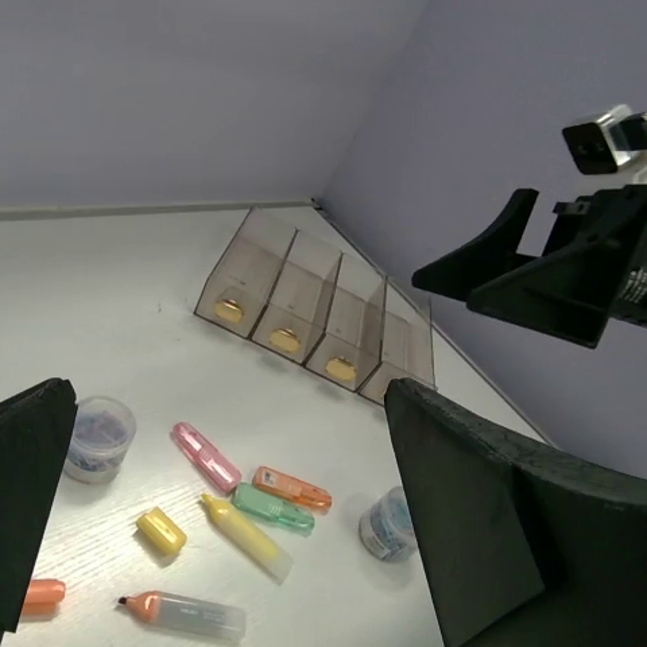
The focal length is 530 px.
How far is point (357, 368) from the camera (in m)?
0.66
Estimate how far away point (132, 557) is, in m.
0.43
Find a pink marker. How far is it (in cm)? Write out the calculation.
Position in the image: (201, 452)
Endpoints: (174, 426), (234, 486)
Size in pixels = √((234 − 174)² + (486 − 426)²) = 85 px
True size ≈ 8.4 cm
Distance from the camera = focal length × true size / size in pixels = 530 × 8.4 / 85 = 52.4 cm
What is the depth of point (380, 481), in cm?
59.7
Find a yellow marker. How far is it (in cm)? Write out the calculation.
Position in the image: (243, 533)
Endpoints: (201, 496), (289, 572)
Size in pixels = √((289 − 201)² + (572 − 496)²) = 116 px
True size ≈ 10.3 cm
Distance from the camera = focal length × true size / size in pixels = 530 × 10.3 / 116 = 47.1 cm
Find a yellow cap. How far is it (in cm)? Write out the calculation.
Position in the image: (157, 525)
Endpoints: (144, 513), (180, 549)
Size in pixels = √((180 − 144)² + (549 − 513)²) = 51 px
True size ≈ 4.3 cm
Distance from the camera = focal length × true size / size in pixels = 530 × 4.3 / 51 = 44.7 cm
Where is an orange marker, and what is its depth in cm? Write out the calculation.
Position in the image: (274, 481)
Endpoints: (255, 475), (331, 504)
Size in pixels = √((331 − 255)² + (504 − 475)²) = 81 px
True size ≈ 8.5 cm
Distance from the camera = focal length × true size / size in pixels = 530 × 8.5 / 81 = 55.6 cm
